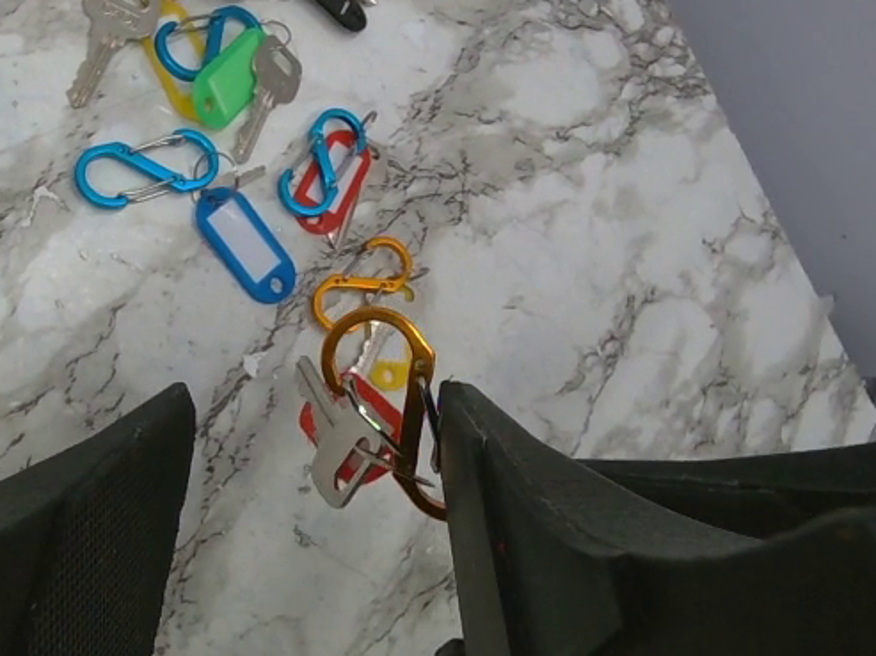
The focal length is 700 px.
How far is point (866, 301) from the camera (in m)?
0.499
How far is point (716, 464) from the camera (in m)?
0.156
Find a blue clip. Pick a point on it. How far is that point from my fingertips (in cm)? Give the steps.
Where the fingertips would meet: pixel (315, 398), depth ~ 14.9 cm
Blue clip: pixel (127, 155), depth ~ 23.9 cm
Forward = object depth - fingertip depth = 23.9 - 14.9 = 9.0 cm
Right of the fingertips ~ -6.9 cm
Down from the fingertips ~ -7.2 cm
Distance = sqrt(forward**2 + right**2 + down**2) = sqrt(9.0**2 + (-6.9)**2 + (-7.2)**2) = 13.4 cm
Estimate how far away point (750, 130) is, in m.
0.484
